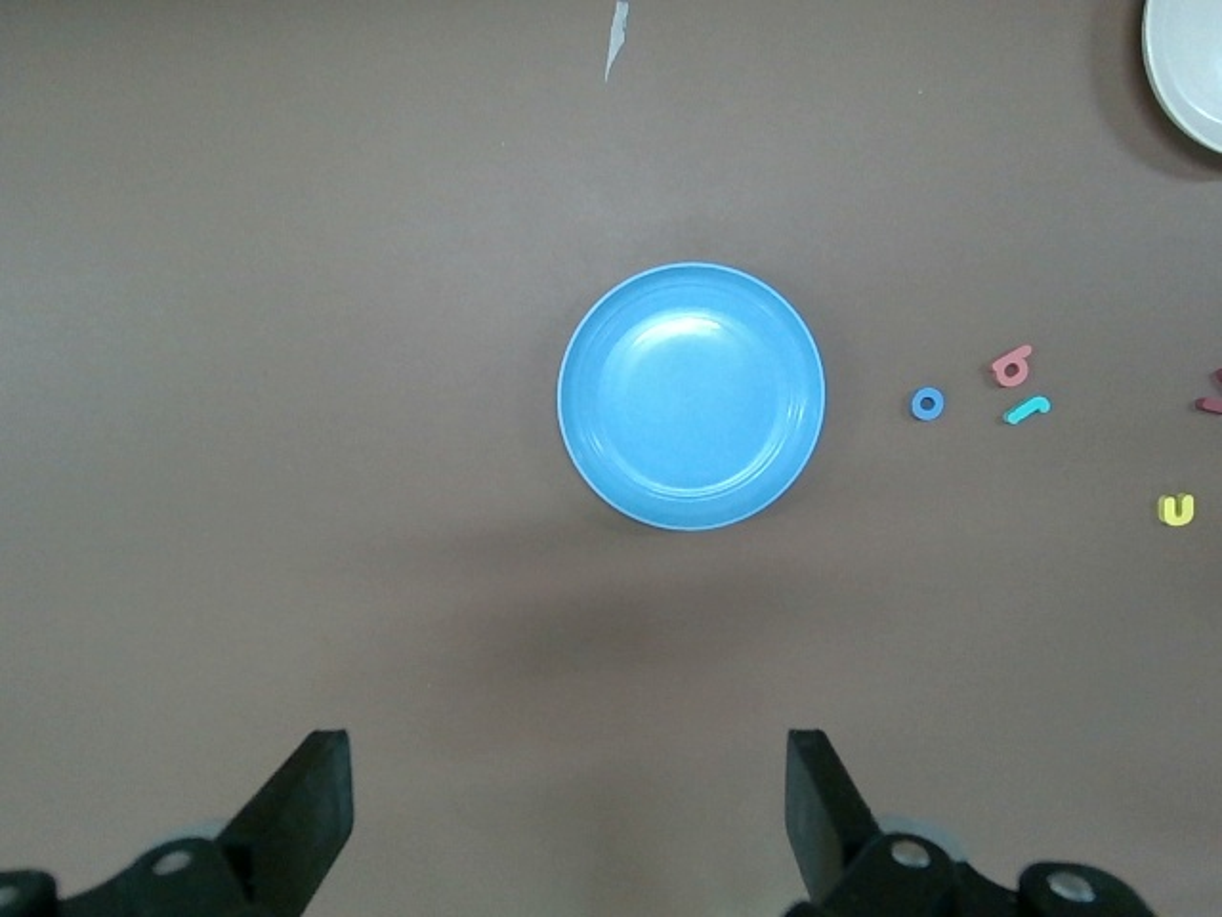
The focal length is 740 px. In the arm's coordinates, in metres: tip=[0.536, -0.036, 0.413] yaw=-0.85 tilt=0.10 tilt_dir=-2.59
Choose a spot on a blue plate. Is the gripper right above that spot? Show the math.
Blue plate: pixel (690, 392)
Where the gripper would land: (612, 447)
Error right in the image ≈ 0.060 m
Error up in the image ≈ 0.041 m
Image right, in the arm's axes = (cos(yaw), sin(yaw)) = (cos(-0.85), sin(-0.85)) = (0.660, -0.751)
Image up, in the arm's axes = (-sin(yaw), cos(yaw)) = (0.751, 0.660)
Move = error right × image right + error up × image up = 0.060 × (0.660, -0.751) + 0.041 × (0.751, 0.660) = (0.070, -0.018) m
Goal = tip + move = (0.536, -0.036) + (0.070, -0.018) = (0.606, -0.054) m
Distance to move = √(0.070² + (-0.018)²) = 0.072 m
Lined up (within 0.02 m)? 0.072 ≥ 0.02, so no
